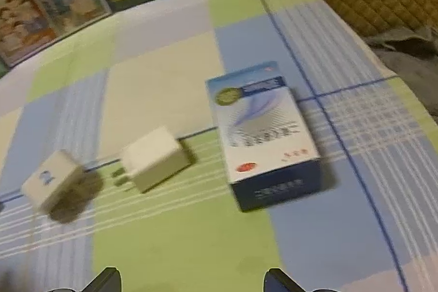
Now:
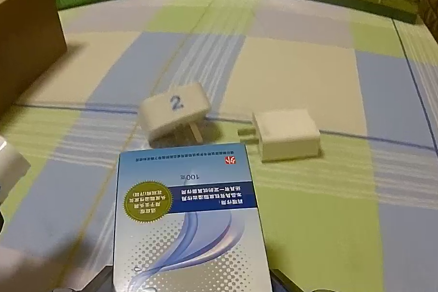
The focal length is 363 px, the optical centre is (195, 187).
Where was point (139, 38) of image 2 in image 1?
[22, 113]
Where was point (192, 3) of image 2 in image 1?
[60, 54]
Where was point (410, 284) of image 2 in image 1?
[313, 257]
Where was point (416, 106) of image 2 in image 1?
[286, 59]
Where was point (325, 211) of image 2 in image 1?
[209, 217]
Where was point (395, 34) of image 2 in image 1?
out of view
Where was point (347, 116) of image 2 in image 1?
hidden
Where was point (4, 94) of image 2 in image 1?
out of view
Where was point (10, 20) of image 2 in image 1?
out of view
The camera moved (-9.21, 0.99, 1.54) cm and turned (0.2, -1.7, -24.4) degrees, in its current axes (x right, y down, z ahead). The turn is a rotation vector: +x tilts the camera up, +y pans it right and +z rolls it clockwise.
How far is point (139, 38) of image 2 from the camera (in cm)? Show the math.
Same point in image 1: (22, 113)
Lens distortion: too large to triangulate
Depth ≈ 46.3 cm
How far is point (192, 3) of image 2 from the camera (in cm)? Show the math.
Same point in image 1: (60, 54)
Lens distortion: too large to triangulate
Depth ≈ 53.2 cm
